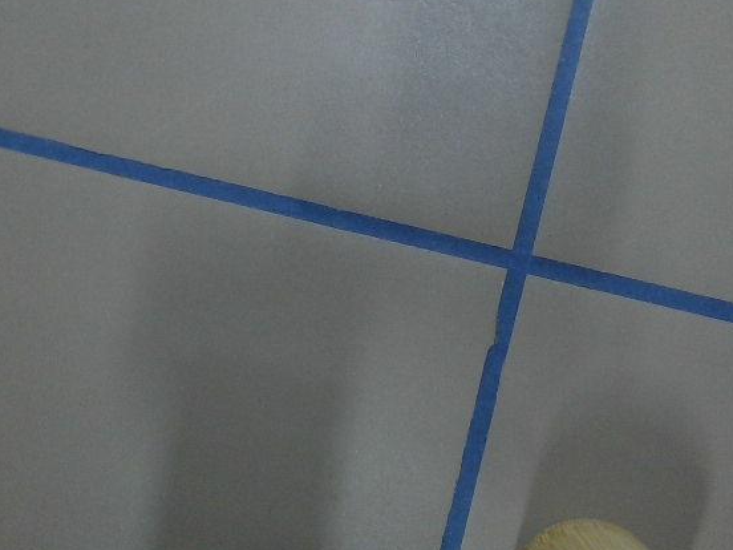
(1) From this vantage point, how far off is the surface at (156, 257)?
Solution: 0.317 meters, roughly.
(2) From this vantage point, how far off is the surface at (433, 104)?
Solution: 0.310 meters, roughly.
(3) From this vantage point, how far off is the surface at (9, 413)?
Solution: 0.320 meters, roughly.
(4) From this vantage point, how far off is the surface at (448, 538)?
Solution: 0.312 meters, roughly.
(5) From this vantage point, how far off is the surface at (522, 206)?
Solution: 0.309 meters, roughly.
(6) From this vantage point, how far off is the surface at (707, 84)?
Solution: 0.304 meters, roughly.
